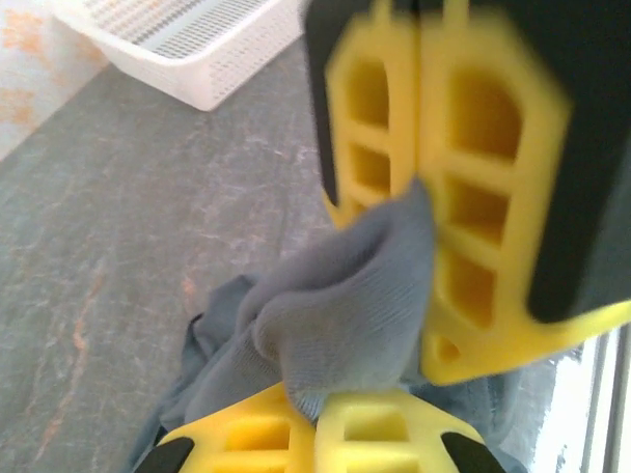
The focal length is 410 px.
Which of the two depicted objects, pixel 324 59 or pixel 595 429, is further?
pixel 595 429

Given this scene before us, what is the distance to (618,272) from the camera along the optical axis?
0.147ft

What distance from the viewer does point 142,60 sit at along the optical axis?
0.462 metres

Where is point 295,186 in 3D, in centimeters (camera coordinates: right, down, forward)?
(-2.3, -5.8, 47.2)

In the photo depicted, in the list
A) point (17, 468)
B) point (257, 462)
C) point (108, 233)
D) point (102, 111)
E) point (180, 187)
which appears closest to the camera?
point (257, 462)

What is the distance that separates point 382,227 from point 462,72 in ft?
0.082

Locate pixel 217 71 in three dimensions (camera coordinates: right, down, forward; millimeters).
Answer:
(-120, -203, 497)

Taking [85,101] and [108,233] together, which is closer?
[108,233]

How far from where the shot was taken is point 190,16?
67.4 cm

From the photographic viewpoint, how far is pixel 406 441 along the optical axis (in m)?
0.060

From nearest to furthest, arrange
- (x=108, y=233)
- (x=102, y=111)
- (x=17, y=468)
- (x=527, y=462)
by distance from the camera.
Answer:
(x=527, y=462)
(x=17, y=468)
(x=108, y=233)
(x=102, y=111)

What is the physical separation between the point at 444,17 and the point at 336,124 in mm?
28

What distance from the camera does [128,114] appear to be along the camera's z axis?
1.840ft

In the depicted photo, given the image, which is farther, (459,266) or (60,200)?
(60,200)

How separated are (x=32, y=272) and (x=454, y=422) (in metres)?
0.492

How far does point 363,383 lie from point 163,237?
417 millimetres

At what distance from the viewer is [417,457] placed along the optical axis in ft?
0.184

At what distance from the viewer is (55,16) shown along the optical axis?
535 mm

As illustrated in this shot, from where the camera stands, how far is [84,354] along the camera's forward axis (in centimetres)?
38.0

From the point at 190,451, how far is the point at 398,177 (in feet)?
0.171

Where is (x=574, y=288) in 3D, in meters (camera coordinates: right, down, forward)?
(0.028, 0.006, 0.045)

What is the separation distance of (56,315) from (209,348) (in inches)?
7.04

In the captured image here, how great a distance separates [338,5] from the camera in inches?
2.40
